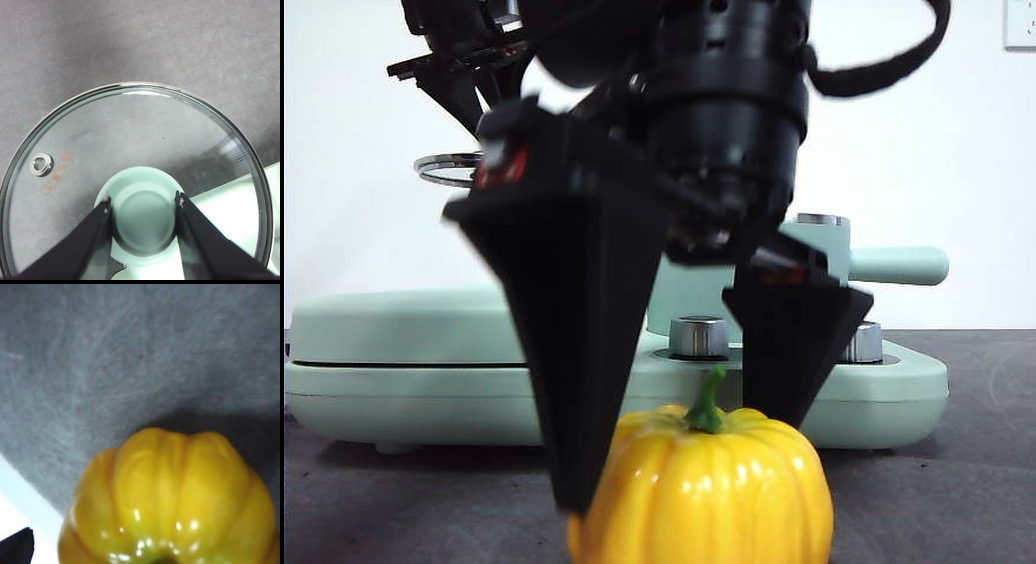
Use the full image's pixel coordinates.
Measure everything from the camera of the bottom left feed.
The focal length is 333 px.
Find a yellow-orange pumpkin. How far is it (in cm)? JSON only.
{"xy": [173, 524], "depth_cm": 9.8}
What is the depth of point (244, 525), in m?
0.101
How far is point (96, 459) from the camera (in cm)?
12.2
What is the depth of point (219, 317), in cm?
12.6
